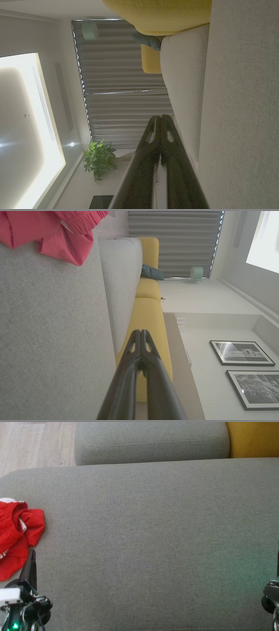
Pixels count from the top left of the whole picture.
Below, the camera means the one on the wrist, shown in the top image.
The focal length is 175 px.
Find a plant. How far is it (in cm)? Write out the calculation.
Position in the image: (99, 158)
Edge pixels: (85, 169), (111, 147)
Apparent span = √((111 − 85)² + (169 − 147)²) = 34 px
True span ≈ 72.5 cm
Distance from the camera = focal length × true span ÷ apparent span = 175 × 72.5 ÷ 34 = 373.2 cm
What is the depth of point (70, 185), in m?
3.39
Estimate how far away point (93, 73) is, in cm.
386.1
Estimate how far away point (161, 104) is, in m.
4.19
